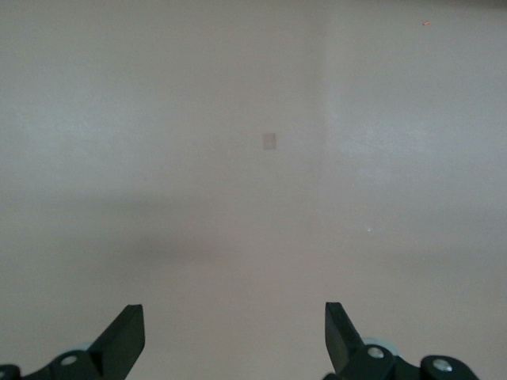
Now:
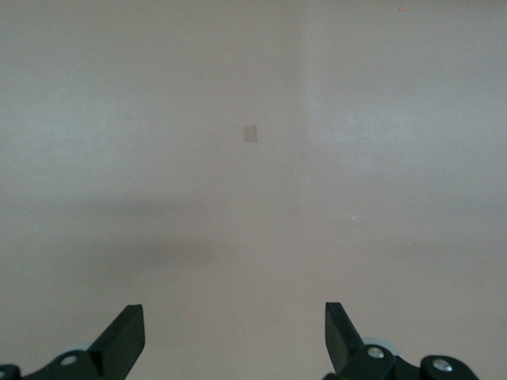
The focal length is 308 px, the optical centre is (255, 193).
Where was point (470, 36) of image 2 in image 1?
[493, 53]
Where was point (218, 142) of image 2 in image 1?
[236, 148]
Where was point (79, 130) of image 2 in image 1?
[98, 130]
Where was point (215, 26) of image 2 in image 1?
[239, 33]
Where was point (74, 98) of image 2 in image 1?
[95, 98]
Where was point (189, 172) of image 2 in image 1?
[206, 177]
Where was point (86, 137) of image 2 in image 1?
[105, 137]
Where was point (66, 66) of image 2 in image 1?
[88, 66]
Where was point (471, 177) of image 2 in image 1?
[488, 194]
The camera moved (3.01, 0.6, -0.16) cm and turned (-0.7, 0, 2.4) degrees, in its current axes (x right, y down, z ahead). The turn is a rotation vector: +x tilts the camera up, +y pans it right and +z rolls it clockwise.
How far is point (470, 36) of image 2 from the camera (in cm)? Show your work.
Same point in image 1: (493, 53)
Lens distortion: small
With the camera's turn undone = (493, 53) rotated by (0.7, 0, -2.4) degrees = (488, 39)
Disparity in x = 488 − 470 = 18 px
Pixels from centre = 488 − 255 = 233 px
Depth = (focal length × move right − pixels from centre × move ahead) ÷ disparity = (308 × 3.01 − 233 × (-0.16)) ÷ 18 = (927.08 − (-37.28)) ÷ 18 = 964.36 ÷ 18 = 53.6 cm
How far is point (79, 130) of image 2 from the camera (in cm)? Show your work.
Same point in image 1: (98, 130)
Lens distortion: small
With the camera's turn undone = (98, 130) rotated by (0.7, 0, -2.4) degrees = (95, 133)
Disparity in x = 95 − 79 = 16 px
Pixels from centre = 95 − 255 = -160 px
Depth = (focal length × move right − pixels from centre × move ahead) ÷ disparity = (308 × 3.01 − (-160) × (-0.16)) ÷ 16 = (927.08 − 25.6) ÷ 16 = 901.48 ÷ 16 = 56.3 cm
